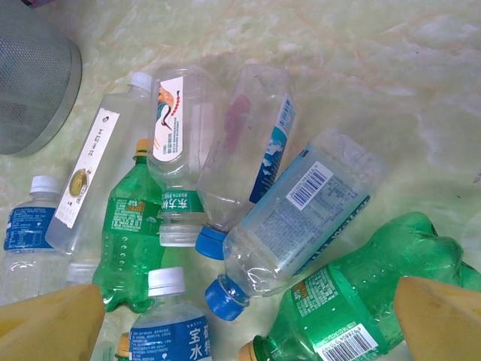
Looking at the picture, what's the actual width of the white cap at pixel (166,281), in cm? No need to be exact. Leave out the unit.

3

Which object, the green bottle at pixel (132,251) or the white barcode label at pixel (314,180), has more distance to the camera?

green bottle

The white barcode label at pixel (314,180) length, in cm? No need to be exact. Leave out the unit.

3

